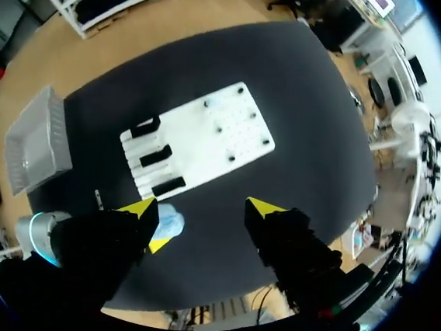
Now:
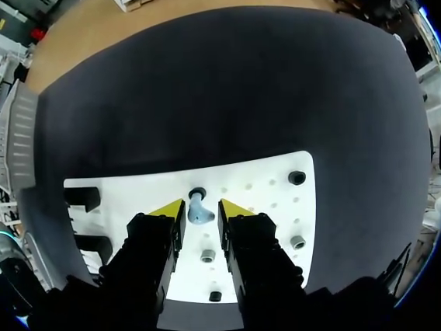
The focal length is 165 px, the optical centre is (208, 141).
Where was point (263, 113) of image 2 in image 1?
[222, 74]
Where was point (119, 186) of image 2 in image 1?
[168, 115]
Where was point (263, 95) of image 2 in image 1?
[220, 68]
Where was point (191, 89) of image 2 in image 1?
[192, 71]
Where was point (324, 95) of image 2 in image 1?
[245, 63]
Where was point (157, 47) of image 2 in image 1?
[169, 57]
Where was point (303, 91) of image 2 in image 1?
[235, 64]
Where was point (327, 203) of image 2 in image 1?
[260, 101]
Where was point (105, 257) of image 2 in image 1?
[169, 151]
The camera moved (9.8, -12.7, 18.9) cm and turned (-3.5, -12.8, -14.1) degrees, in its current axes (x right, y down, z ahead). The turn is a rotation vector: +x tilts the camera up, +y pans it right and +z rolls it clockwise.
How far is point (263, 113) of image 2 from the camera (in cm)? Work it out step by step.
Same point in image 1: (222, 74)
Lens distortion: too large to triangulate
Estimated depth ≈ 13.4 cm
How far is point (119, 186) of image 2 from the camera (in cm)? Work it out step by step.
Same point in image 1: (168, 115)
Lens distortion: too large to triangulate
Estimated depth ≈ 14.5 cm
